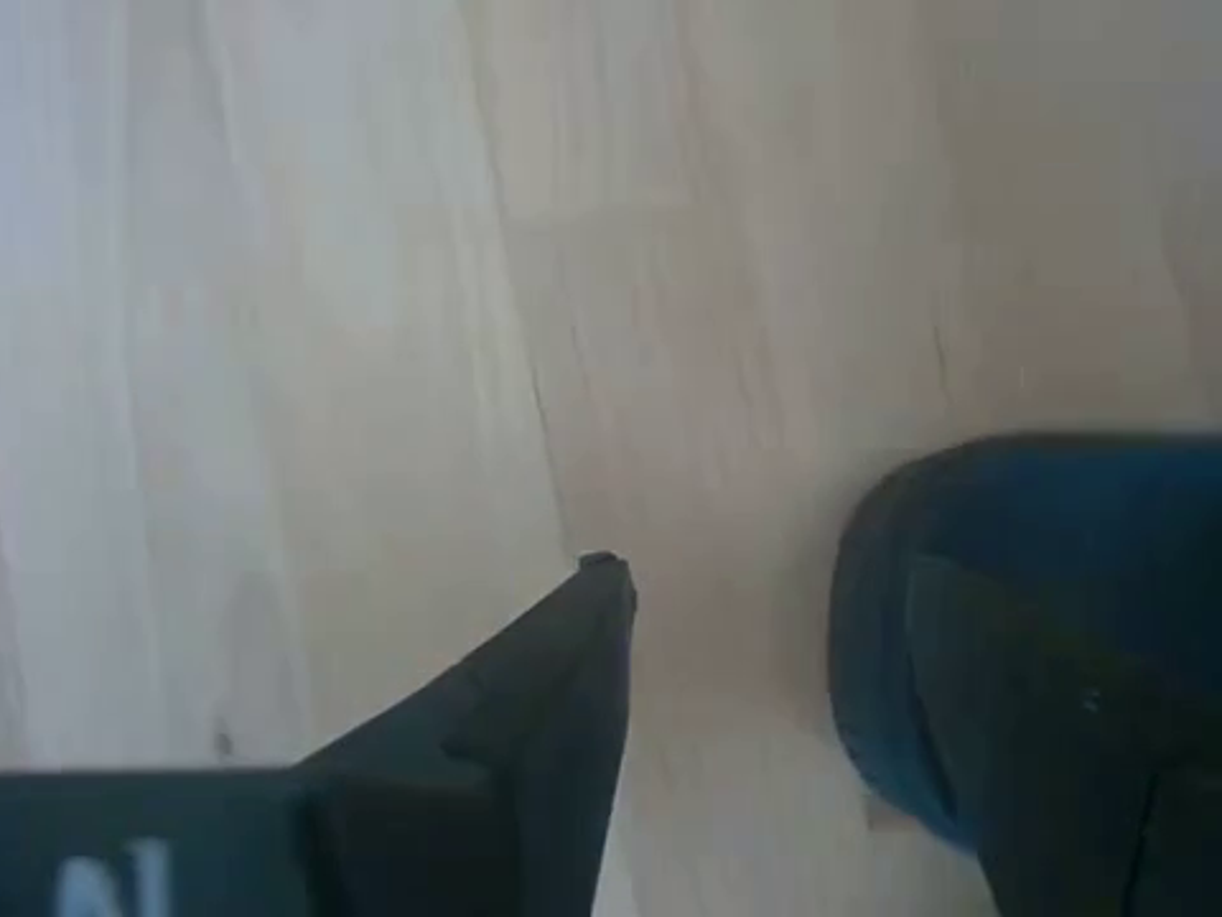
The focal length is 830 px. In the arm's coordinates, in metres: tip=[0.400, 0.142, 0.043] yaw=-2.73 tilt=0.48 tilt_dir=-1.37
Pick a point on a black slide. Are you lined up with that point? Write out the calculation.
Black slide: pixel (879, 625)
Going straight down, the gripper lands at: (729, 583)
Offset right in the picture ~ 0.026 m
Offset up in the picture ~ -0.007 m
Picture right, in the arm's axes = (cos(yaw), sin(yaw)) = (cos(-2.73), sin(-2.73)) = (-0.916, -0.400)
Picture up, in the arm's axes = (-sin(yaw), cos(yaw)) = (0.400, -0.916)
Move = offset right * picture right + offset up * picture up = 0.026 * (-0.916, -0.400) + (-0.007) * (0.400, -0.916) = (-0.027, -0.004) m
Goal = tip + move = (0.400, 0.142) + (-0.027, -0.004) = (0.373, 0.138) m
Length of the move = sqrt((-0.027)**2 + (-0.004)**2) = 0.027 m
Lined up (within 0.02 m)? 0.027 >= 0.02, so no
